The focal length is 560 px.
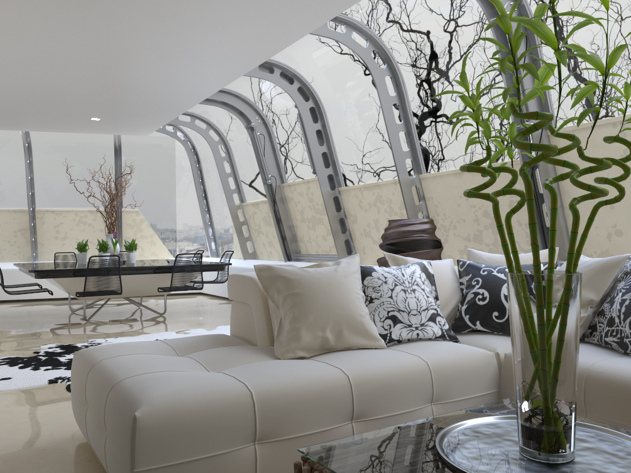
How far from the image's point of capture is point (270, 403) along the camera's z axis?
218 cm

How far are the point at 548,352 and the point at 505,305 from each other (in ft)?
5.58

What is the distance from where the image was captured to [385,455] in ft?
5.23

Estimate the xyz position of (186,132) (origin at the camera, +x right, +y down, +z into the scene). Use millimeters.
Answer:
(-2442, -1970, 10584)

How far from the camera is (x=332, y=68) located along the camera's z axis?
6.53 m

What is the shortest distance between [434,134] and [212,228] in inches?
269

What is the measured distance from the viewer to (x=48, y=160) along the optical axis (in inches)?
408

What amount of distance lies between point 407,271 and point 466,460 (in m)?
1.70

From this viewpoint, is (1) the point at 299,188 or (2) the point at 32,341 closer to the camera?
(2) the point at 32,341

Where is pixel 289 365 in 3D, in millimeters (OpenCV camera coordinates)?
(-116, 575, 2472)

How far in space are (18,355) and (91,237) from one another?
596 cm

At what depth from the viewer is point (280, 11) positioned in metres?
4.51

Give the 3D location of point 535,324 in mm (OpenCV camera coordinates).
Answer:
(601, 240, 1521)

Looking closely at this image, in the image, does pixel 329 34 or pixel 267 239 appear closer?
pixel 329 34

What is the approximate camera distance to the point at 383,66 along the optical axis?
19.5 ft

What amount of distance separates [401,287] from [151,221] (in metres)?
9.00

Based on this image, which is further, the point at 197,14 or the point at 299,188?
the point at 299,188

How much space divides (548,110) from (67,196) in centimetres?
899

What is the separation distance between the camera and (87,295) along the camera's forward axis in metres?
6.42

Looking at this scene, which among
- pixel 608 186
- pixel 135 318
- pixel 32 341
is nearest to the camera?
pixel 608 186

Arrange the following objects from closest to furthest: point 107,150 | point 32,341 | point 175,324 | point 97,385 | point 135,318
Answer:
point 97,385 < point 32,341 < point 175,324 < point 135,318 < point 107,150

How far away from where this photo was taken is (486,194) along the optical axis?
159 cm

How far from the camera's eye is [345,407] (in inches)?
92.5
